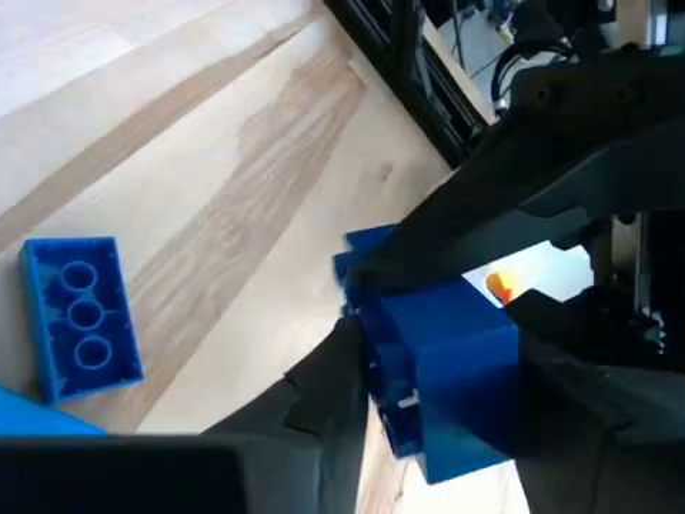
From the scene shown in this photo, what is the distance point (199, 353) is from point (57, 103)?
0.139 metres

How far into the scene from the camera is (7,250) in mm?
203

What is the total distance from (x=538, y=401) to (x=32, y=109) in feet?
0.823

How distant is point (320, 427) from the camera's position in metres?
0.061

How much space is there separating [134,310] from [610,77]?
0.703 feet

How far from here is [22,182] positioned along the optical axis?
21.5 cm

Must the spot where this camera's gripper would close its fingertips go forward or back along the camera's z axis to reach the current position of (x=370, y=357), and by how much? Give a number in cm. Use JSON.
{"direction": "back", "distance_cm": 1.9}

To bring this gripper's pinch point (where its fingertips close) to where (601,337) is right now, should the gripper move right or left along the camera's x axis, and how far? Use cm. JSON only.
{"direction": "right", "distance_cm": 5.1}

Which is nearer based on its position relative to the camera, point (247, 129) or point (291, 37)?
point (247, 129)

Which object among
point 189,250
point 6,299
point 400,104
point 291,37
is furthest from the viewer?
point 400,104

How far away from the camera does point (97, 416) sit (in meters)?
0.204

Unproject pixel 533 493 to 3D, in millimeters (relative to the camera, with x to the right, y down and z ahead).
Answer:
(33, 41, 78)

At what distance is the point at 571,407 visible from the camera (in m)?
0.063

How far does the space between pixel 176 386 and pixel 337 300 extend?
120 millimetres

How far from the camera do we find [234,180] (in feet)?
0.956

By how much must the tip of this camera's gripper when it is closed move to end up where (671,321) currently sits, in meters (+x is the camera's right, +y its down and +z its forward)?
(0.075, 0.000, 0.019)

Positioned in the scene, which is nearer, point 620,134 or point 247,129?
point 620,134

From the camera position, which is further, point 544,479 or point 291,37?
point 291,37

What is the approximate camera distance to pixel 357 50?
433 millimetres

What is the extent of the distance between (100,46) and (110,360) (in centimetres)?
17.2

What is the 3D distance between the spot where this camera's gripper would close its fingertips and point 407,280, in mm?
24

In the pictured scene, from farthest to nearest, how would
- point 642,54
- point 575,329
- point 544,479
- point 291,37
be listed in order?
1. point 291,37
2. point 575,329
3. point 642,54
4. point 544,479

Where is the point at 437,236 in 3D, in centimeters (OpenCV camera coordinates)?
(1.9, -0.4, 9.2)

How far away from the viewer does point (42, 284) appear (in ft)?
0.617

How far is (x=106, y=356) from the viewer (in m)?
0.194

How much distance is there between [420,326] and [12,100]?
231mm

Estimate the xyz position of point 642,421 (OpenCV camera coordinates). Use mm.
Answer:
(39, 22, 57)
